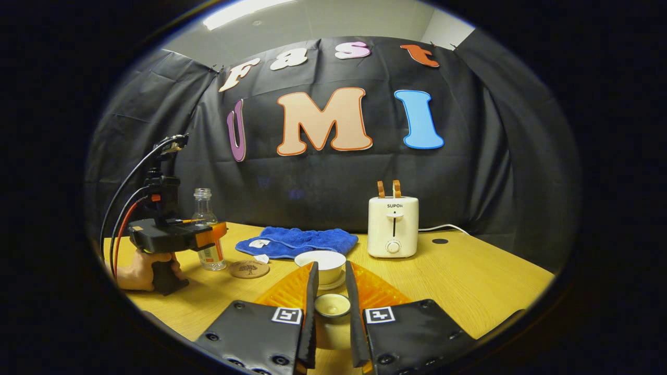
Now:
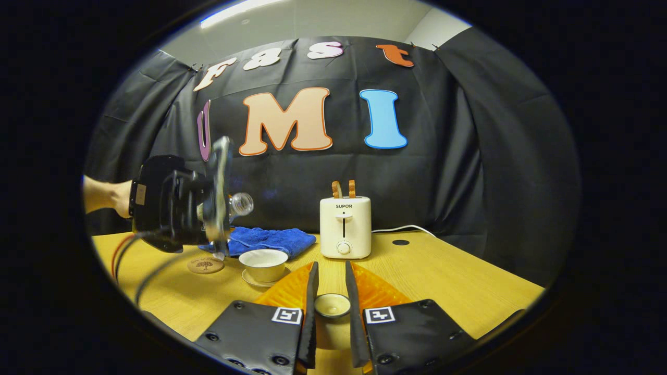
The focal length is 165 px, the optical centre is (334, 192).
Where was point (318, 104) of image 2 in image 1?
[356, 104]
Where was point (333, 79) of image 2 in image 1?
[366, 79]
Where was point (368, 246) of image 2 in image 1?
[415, 244]
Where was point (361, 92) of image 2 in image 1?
[396, 93]
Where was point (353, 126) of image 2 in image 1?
[391, 126]
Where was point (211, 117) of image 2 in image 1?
[244, 117]
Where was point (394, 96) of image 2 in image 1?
[427, 96]
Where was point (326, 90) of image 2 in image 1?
[362, 91]
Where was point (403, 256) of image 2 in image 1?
[444, 254]
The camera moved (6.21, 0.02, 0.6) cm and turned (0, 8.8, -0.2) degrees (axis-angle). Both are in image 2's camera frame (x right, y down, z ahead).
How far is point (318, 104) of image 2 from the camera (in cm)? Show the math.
Match in image 1: (356, 104)
Lens distortion: too large to triangulate
Depth by eye ≈ 57.7 cm
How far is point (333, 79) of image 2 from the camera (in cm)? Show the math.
Match in image 1: (366, 79)
Lens distortion: too large to triangulate
Depth by eye ≈ 57.4 cm
